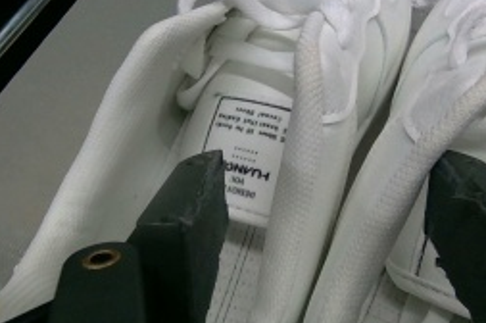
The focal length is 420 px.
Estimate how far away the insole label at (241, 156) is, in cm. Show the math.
True span ≈ 4.2 cm
Edges: (232, 206), (253, 100)
Span in the image = √((253 - 232)² + (206 - 100)²) = 108 px
Depth = focal length × true span / span in the image = 420 × 4.2 / 108 = 16.3 cm
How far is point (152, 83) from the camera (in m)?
0.14
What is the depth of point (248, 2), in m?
0.15
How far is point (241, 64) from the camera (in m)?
0.17
